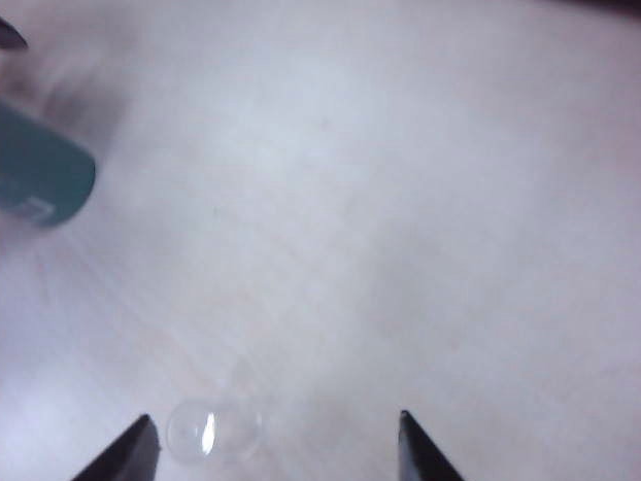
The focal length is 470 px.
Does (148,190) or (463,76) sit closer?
(463,76)

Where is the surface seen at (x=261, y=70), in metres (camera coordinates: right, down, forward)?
(-0.029, -0.083, 0.229)

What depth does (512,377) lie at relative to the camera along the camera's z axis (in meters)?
0.14

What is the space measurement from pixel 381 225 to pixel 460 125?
4.9 centimetres

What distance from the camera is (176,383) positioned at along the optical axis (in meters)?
0.19

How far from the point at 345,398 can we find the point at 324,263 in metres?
0.05

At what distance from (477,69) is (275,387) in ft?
0.48

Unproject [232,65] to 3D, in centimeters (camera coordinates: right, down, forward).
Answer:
(-4.5, -8.9, 23.8)

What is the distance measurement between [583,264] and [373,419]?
0.275 ft

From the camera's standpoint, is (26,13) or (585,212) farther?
(26,13)

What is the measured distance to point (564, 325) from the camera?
0.14 meters

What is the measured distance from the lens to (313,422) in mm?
164

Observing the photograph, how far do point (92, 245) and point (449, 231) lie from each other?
173 millimetres

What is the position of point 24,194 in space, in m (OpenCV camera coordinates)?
(-0.131, -0.021, 0.210)

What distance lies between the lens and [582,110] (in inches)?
6.40

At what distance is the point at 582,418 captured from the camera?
0.441 ft

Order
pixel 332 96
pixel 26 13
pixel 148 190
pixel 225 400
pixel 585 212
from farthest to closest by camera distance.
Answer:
pixel 26 13 > pixel 148 190 > pixel 332 96 > pixel 225 400 > pixel 585 212

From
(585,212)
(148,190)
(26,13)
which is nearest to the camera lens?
(585,212)

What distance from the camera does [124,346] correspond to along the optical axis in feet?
0.68

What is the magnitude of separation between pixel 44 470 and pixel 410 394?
163 millimetres

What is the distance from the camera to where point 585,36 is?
0.560 feet

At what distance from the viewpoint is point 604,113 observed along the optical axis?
16.0 cm

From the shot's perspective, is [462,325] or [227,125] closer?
[462,325]
